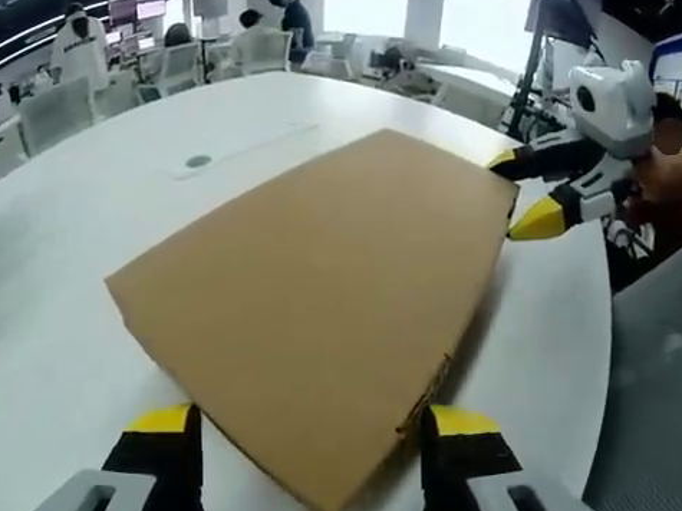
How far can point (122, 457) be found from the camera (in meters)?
0.056

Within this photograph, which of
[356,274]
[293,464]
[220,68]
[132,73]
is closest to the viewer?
[293,464]

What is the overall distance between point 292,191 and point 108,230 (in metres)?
0.261

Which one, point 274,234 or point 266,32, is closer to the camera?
point 274,234

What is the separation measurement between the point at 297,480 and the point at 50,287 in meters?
0.325

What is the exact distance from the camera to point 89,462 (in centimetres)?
11.5

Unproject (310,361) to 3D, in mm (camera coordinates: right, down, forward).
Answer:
(-11, 40, 111)

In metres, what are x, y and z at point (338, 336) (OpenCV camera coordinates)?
(-0.001, 0.033, 0.120)

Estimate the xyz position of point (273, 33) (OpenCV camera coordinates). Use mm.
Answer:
(-534, -2024, 2175)

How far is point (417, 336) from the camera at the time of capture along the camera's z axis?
125 millimetres

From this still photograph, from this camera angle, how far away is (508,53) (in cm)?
321.3

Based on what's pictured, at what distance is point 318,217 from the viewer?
0.171 meters

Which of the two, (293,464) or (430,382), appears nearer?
(293,464)

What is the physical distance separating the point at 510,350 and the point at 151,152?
1.918 feet

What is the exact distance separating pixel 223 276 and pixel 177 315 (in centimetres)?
2.8

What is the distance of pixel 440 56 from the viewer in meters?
3.772

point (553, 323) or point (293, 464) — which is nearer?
point (293, 464)

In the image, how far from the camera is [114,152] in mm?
449

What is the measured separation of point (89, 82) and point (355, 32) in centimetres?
443.7

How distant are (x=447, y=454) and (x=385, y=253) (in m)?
0.104

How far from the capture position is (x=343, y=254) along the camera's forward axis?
153 mm

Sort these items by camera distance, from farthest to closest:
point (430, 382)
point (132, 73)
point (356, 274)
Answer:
1. point (132, 73)
2. point (356, 274)
3. point (430, 382)

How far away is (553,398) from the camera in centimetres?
19.4
